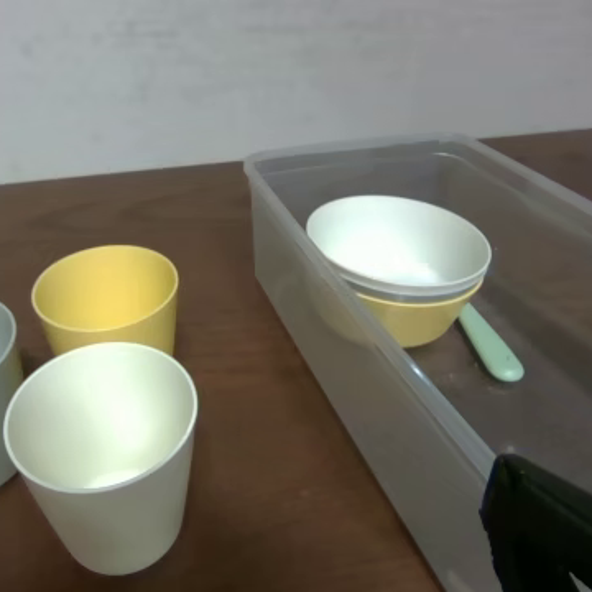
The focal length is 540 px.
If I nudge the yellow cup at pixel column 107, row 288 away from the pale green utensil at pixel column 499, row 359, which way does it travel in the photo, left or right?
left
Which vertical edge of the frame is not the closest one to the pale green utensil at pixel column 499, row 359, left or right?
left
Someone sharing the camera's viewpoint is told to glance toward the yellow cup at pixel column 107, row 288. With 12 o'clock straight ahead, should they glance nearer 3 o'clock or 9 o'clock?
9 o'clock
